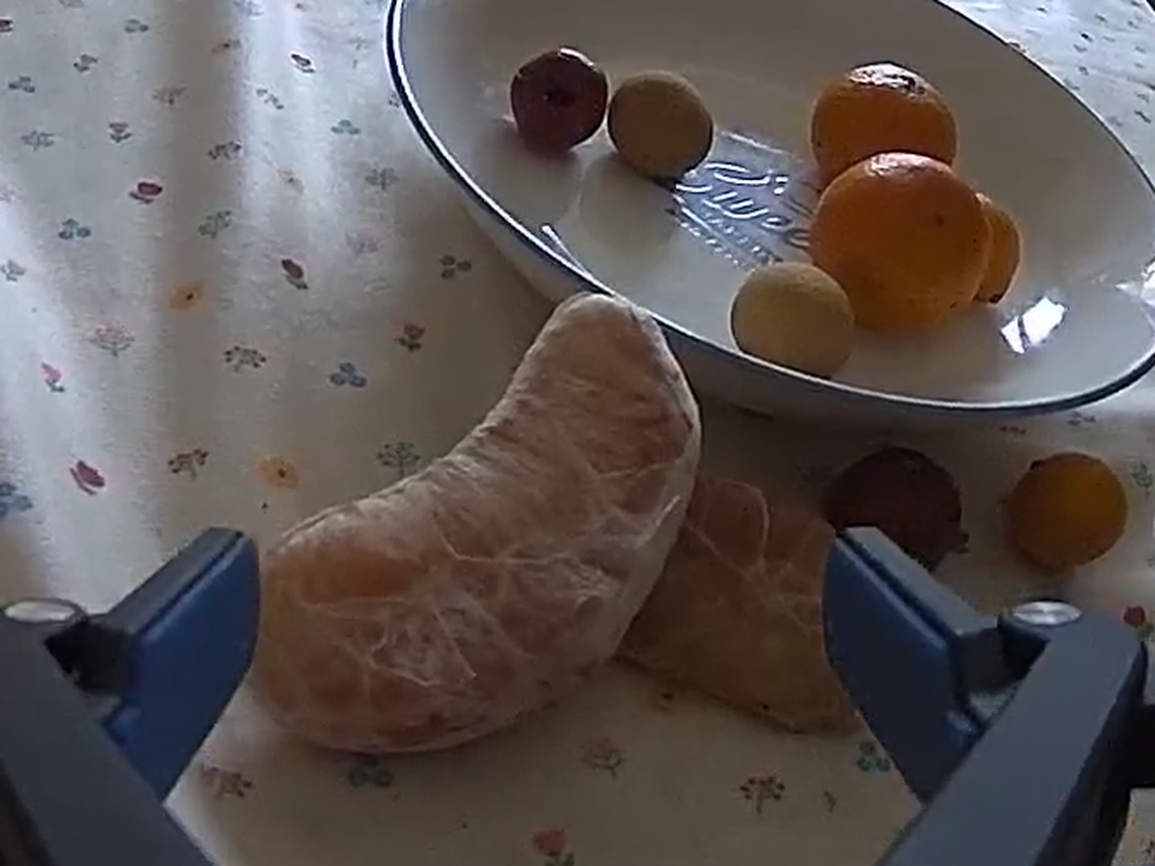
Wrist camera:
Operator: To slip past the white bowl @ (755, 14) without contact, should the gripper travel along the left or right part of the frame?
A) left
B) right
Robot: A
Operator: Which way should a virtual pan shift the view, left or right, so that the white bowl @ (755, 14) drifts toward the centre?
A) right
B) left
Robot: A
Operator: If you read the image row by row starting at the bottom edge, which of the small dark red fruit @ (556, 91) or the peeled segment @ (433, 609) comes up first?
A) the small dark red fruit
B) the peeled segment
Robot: B
